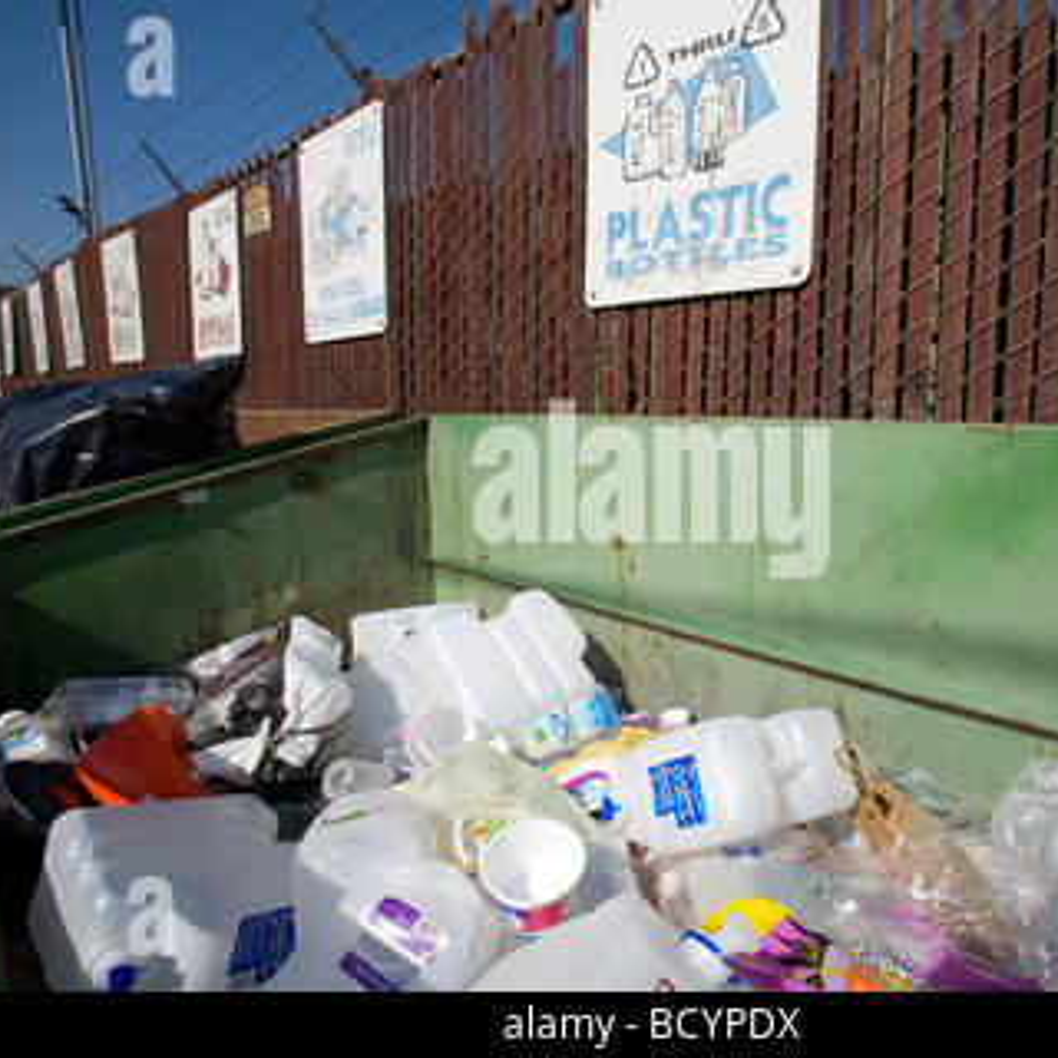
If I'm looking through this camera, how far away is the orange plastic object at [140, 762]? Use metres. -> 0.983 metres
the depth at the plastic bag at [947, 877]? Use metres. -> 0.949 metres
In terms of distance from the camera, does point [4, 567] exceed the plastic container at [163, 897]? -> Yes
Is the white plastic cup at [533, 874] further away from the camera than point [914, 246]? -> No
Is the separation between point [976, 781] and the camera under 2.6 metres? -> Yes
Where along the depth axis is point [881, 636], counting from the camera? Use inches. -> 44.1 inches
